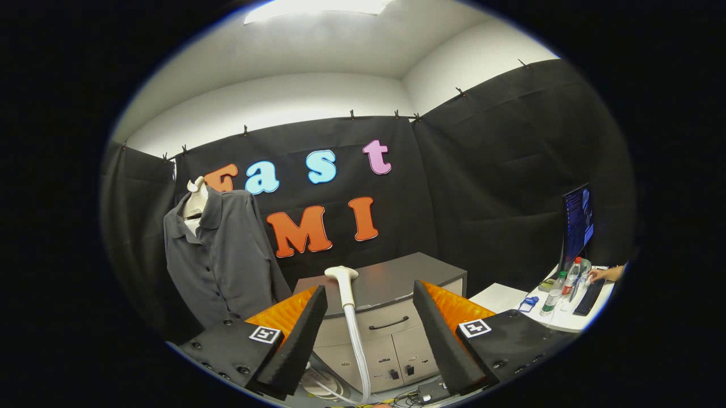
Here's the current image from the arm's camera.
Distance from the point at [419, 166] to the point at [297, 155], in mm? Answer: 970 mm.
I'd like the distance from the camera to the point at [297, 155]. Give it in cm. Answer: 118.5 cm.
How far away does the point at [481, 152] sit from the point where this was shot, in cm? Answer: 101.7 cm.
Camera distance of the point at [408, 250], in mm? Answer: 1391 mm.
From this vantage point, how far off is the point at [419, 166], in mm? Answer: 1476 mm.
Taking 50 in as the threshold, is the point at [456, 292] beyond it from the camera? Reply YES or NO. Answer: NO.
